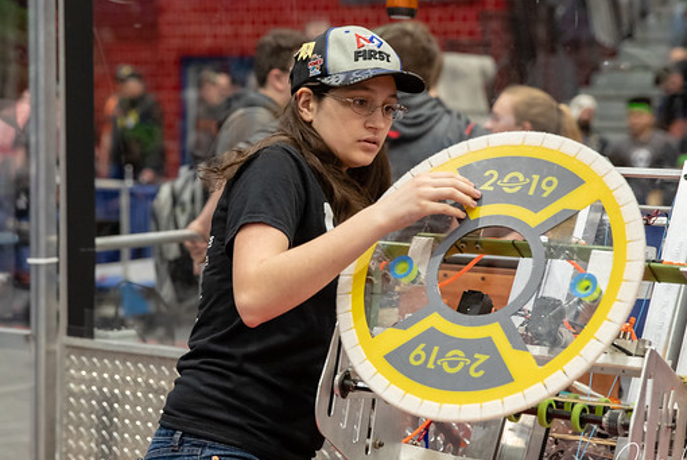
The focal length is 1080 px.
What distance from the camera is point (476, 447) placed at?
7.21 ft

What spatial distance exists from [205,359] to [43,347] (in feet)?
6.86

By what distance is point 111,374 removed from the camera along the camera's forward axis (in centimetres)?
395

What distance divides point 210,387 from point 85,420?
208 centimetres

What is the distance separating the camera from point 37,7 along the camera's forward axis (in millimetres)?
3943

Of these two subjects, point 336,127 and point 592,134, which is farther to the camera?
point 592,134

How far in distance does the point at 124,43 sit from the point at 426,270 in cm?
309

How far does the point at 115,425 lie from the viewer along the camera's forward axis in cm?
393

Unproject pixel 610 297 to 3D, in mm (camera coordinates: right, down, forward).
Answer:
(435, 110, 1756)

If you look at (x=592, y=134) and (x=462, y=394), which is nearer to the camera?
(x=462, y=394)

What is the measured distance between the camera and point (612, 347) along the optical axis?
6.23 ft

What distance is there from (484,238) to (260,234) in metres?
0.41

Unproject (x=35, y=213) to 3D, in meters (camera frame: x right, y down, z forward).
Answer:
(-1.14, -0.06, 4.00)

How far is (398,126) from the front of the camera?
4087mm

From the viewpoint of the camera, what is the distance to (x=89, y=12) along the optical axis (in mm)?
4214

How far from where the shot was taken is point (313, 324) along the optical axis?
2085 millimetres

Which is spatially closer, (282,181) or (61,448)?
(282,181)

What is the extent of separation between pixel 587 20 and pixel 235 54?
64.6 inches

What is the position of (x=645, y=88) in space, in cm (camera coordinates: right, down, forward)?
(151, -71, 538)

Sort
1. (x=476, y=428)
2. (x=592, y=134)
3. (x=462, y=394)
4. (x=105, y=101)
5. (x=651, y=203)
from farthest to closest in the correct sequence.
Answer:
(x=592, y=134) > (x=105, y=101) > (x=651, y=203) > (x=476, y=428) > (x=462, y=394)

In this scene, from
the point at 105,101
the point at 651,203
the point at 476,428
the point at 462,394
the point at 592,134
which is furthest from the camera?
the point at 592,134

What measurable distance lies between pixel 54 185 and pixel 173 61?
1475mm

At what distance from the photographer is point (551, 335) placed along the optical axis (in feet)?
5.90
